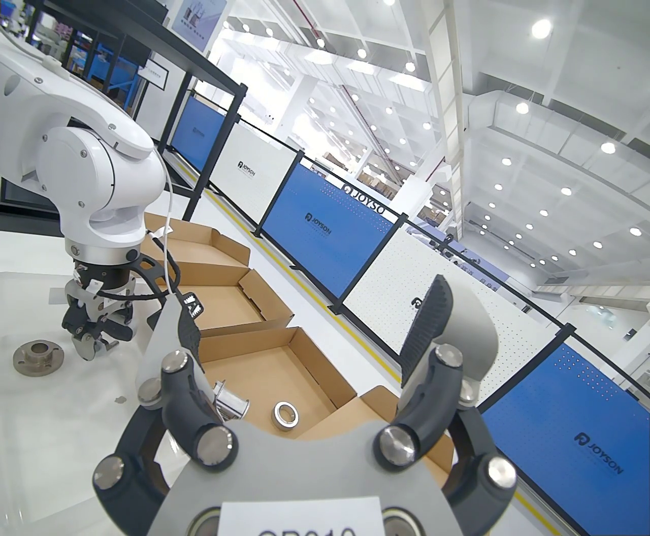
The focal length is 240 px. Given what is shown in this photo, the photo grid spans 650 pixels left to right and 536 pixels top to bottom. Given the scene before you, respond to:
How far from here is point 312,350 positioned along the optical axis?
1.867 feet

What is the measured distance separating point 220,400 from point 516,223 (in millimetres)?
6533

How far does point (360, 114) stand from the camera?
5.093 metres

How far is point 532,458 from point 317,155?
19.979ft

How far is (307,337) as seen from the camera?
58.3 centimetres

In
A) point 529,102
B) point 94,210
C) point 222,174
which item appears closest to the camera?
point 94,210

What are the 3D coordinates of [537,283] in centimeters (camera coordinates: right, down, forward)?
(483.2, 37.3, 506.7)

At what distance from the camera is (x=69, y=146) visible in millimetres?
201

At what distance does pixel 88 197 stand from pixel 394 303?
0.939 metres

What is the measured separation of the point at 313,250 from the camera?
46.12 inches

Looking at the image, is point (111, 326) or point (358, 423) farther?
point (358, 423)

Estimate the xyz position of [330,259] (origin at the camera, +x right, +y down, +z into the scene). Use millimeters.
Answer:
(67, -27, 1125)

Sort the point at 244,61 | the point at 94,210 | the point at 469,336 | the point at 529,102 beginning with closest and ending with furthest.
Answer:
the point at 469,336
the point at 94,210
the point at 529,102
the point at 244,61

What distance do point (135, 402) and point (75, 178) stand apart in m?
0.288

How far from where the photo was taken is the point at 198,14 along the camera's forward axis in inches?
109.84

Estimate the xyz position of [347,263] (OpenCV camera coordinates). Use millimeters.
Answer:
(138, -8, 1085)

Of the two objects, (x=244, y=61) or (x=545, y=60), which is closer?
(x=545, y=60)

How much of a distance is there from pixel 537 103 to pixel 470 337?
4134 mm

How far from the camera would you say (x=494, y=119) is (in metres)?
3.187

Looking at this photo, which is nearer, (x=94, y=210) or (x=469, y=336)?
(x=469, y=336)

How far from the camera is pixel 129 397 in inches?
12.80

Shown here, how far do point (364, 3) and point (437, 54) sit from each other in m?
1.281

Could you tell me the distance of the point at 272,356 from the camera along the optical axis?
0.546 meters
